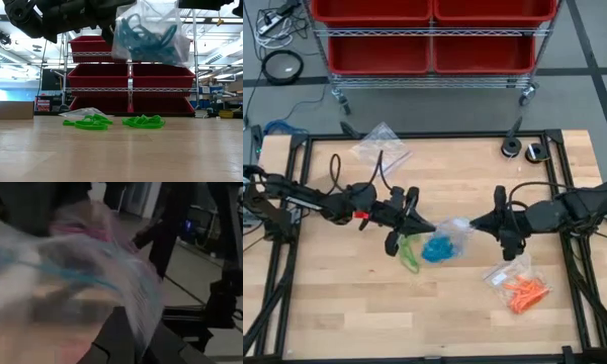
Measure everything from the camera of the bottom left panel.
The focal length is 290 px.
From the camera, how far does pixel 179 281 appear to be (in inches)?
138.63

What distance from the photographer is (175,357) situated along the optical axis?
69 millimetres

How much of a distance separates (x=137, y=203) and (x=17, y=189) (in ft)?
14.188

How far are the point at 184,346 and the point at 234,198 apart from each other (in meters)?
0.710

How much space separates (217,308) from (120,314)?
2.335 feet

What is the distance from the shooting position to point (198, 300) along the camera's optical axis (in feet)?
10.164

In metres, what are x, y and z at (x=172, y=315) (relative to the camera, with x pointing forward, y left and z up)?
(0.707, -0.120, -0.101)

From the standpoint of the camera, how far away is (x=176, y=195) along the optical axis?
1.914 feet

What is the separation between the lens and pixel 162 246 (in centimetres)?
61.9

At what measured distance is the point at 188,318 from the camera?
2.357 ft

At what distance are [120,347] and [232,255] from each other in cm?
71.3

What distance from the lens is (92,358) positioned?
0.221 ft

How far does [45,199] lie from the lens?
0.189 meters

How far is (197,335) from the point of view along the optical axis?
0.733 metres

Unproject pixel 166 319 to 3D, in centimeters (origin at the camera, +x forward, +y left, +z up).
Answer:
(68.2, -10.2, -10.8)

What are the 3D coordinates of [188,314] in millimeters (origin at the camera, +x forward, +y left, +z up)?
(738, -166, -103)
